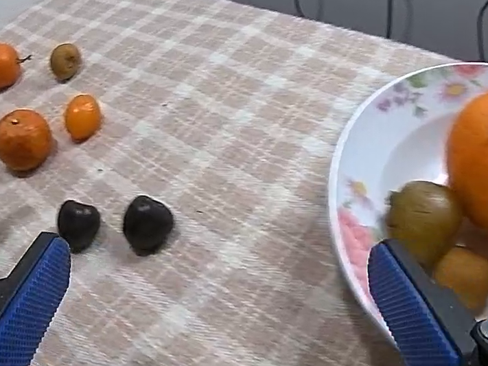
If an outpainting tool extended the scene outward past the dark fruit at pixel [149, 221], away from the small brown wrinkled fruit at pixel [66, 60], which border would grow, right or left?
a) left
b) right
b)
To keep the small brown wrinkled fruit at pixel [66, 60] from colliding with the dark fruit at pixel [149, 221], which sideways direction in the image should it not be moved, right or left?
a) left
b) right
b)
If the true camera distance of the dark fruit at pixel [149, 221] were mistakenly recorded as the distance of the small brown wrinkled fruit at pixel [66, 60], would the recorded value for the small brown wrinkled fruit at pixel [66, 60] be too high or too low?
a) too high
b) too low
b)
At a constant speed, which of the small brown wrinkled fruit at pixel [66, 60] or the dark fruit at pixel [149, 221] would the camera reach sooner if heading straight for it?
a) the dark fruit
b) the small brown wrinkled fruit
a)
